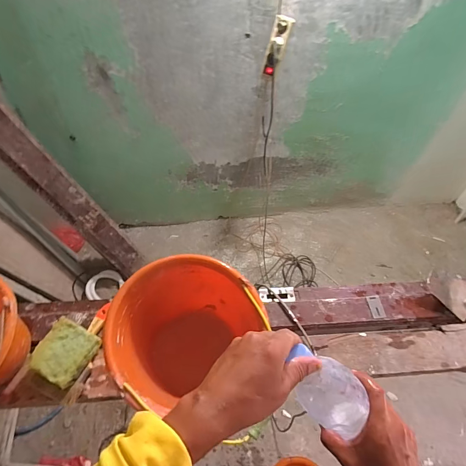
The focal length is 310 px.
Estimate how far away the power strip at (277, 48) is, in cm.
102.2
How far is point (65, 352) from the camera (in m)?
0.65
